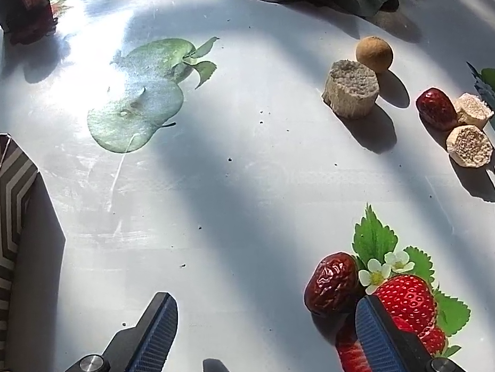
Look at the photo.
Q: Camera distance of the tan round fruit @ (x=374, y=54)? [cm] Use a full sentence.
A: The range from the camera to the tan round fruit @ (x=374, y=54) is 17.0 centimeters.
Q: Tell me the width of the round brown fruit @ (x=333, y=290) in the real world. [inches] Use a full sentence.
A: The breadth of the round brown fruit @ (x=333, y=290) is about 0.9 inches.
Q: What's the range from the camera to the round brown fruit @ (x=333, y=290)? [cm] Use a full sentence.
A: Along the camera's viewing axis, the round brown fruit @ (x=333, y=290) is 13.0 centimeters out.
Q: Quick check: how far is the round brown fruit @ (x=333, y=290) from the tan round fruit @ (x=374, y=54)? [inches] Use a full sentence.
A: The direct distance between the round brown fruit @ (x=333, y=290) and the tan round fruit @ (x=374, y=54) works out to 5.5 inches.
